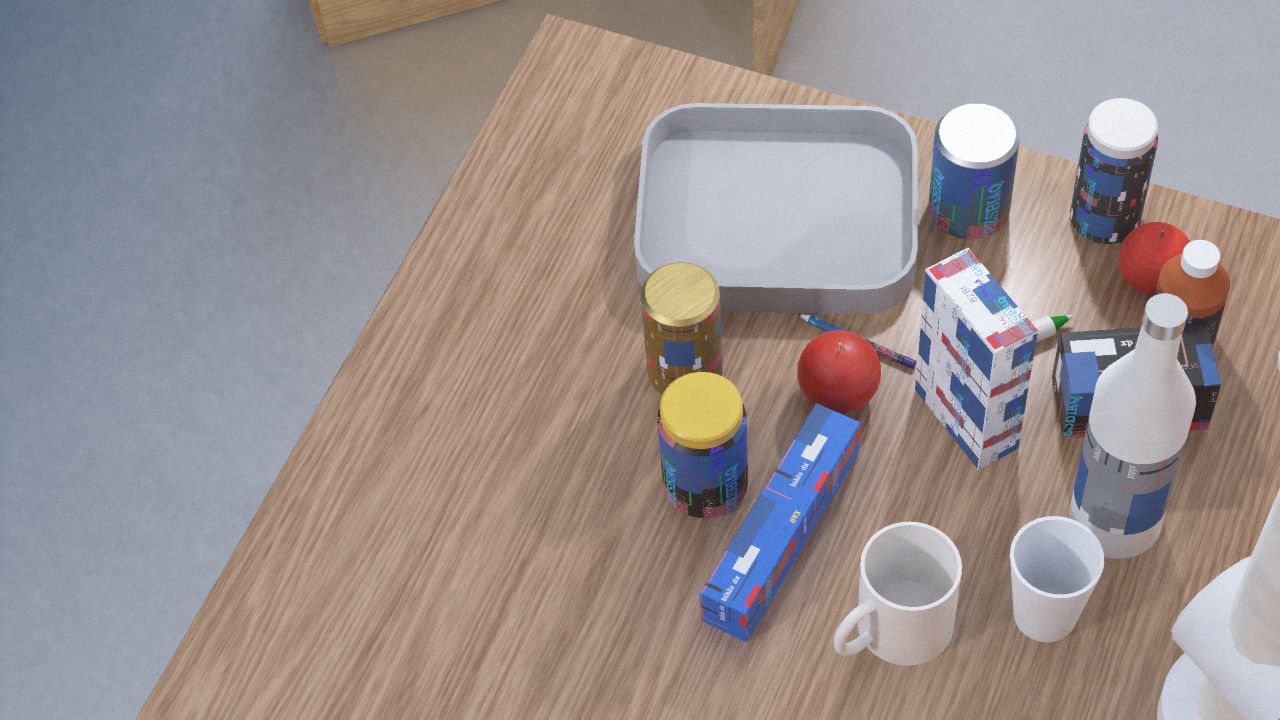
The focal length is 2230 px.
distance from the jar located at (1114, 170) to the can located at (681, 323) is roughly 0.4 metres
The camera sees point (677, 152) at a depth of 2.1 metres.
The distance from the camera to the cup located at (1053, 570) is 1.8 metres.
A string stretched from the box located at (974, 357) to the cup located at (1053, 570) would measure 0.2 metres.
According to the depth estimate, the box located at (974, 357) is 1.8 metres from the camera.
